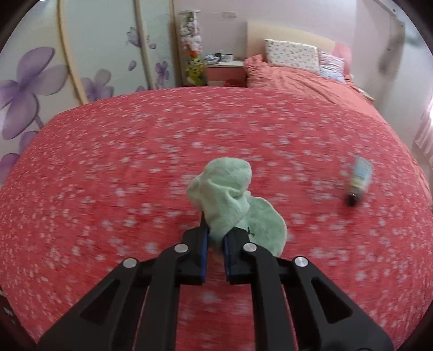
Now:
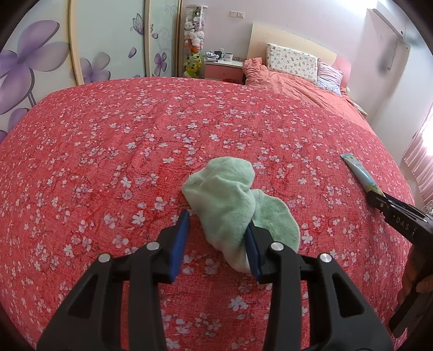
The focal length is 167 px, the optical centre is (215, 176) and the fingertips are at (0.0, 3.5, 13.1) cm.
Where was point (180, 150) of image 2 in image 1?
[166, 160]
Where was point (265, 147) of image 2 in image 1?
[248, 147]
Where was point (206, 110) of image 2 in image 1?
[193, 118]
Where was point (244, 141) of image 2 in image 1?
[228, 144]
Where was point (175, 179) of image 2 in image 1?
[160, 187]
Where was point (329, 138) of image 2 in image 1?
[321, 129]
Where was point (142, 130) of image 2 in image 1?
[135, 144]
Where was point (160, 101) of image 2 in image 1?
[152, 115]
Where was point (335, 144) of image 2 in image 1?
[328, 135]
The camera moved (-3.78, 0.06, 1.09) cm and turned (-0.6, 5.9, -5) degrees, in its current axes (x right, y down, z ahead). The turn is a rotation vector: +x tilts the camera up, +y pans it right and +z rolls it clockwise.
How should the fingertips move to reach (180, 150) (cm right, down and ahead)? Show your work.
In image 1: (166, 160)
Lens distortion: small
Without the rotation = (166, 160) rotated by (0.6, -5.9, 5) degrees = (148, 152)
Shift in x = 148 - 180 = -32 px
Pixels from centre = 148 - 215 = -67 px
Depth = (focal length * move right - pixels from centre * move ahead) / shift = (167 * (-3.78) - (-67) * 1.09) / (-32) = (-631.26 - (-73.03)) / (-32) = -558.23 / (-32) = 17.4 cm
Right of the camera = (x - centre x) * depth / focal length = (180 - 215) * 17.4 / 167 = -3.6 cm
Down from the camera = (y - centre y) * depth / focal length = (150 - 176) * 17.4 / 167 = -2.7 cm
Offset = (right, down, depth) - fingertips = (-3.6, -2.7, 17.4) - (0.0, 3.5, 13.1) = (-3.6, -6.2, 4.3) cm
Is that point where the fingertips would close? no
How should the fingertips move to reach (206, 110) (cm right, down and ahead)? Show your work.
In image 1: (193, 118)
Lens distortion: small
Without the rotation = (193, 118) rotated by (0.6, -5.9, 5) degrees = (180, 112)
Shift in x = 180 - 206 = -26 px
Pixels from centre = 180 - 215 = -35 px
Depth = (focal length * move right - pixels from centre * move ahead) / shift = (167 * (-3.78) - (-35) * 1.09) / (-26) = (-631.26 - (-38.15)) / (-26) = -593.11 / (-26) = 22.8 cm
Right of the camera: about -1.4 cm
Down from the camera: about -9.6 cm
Offset = (right, down, depth) - fingertips = (-1.4, -9.6, 22.8) - (0.0, 3.5, 13.1) = (-1.4, -13.1, 9.7) cm
Is that point where the fingertips would close? no
